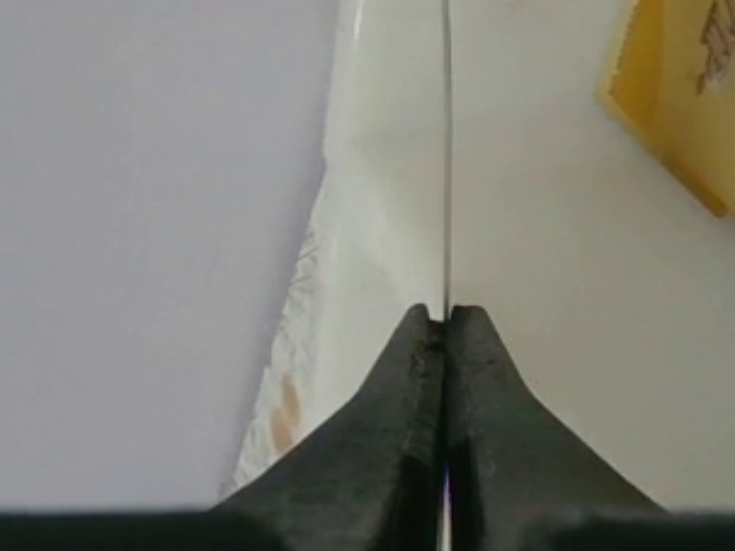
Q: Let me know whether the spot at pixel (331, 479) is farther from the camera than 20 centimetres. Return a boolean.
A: false
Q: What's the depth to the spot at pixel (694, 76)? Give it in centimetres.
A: 23.2 centimetres
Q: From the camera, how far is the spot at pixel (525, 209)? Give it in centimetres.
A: 23.2 centimetres
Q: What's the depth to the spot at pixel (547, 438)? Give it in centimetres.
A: 9.7 centimetres
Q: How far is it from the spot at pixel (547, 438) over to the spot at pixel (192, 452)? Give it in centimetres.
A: 61.7 centimetres
